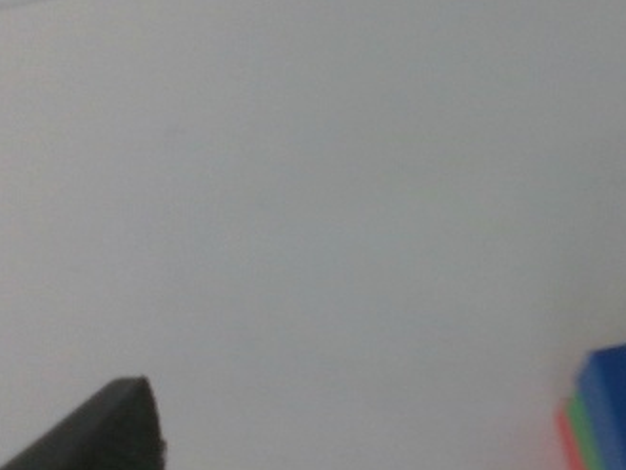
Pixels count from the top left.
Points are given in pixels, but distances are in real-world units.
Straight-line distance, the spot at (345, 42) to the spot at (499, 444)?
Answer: 26.5 cm
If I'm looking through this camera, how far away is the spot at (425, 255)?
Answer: 48.6 cm
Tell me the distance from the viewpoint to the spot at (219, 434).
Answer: 46.7 cm
